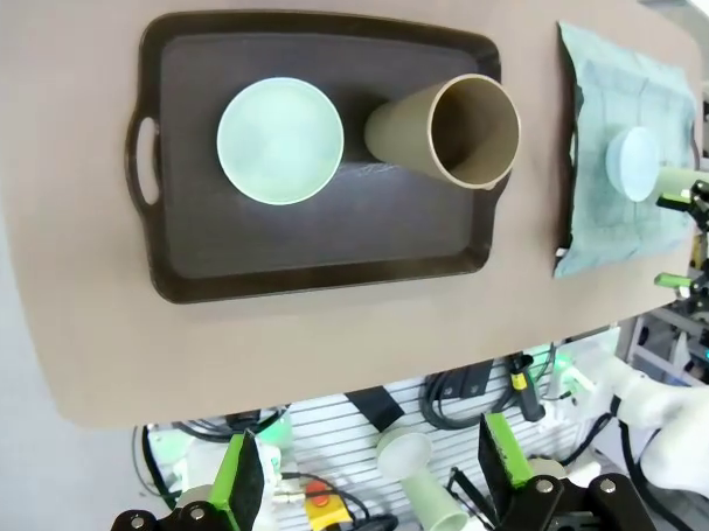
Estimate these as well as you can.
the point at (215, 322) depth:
0.447m
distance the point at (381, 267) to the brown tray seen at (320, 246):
0.074m
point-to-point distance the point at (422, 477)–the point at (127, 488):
1.358m
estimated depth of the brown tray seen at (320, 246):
0.459m
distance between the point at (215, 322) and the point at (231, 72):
0.265m
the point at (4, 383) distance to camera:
1.131m
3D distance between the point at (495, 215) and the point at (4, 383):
1.667m
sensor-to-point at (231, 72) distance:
0.377m
